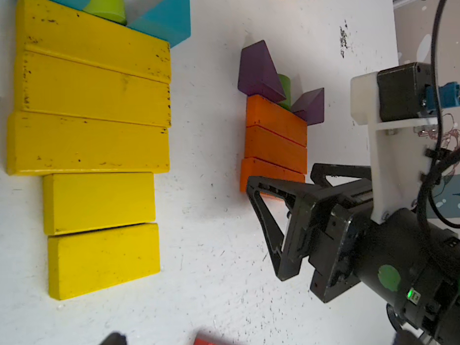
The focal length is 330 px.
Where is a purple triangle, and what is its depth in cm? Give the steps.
Pixel: (258, 81)
Endpoints: (245, 47), (263, 96)
Span in pixels = √((263 − 245)² + (96 − 47)²) = 52 px
Physical span ≈ 4.9 cm
Distance from the camera = focal length × physical span ÷ span in pixels = 330 × 4.9 ÷ 52 = 31.1 cm
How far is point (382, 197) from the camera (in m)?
0.211
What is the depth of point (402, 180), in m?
0.222
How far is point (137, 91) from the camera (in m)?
0.217
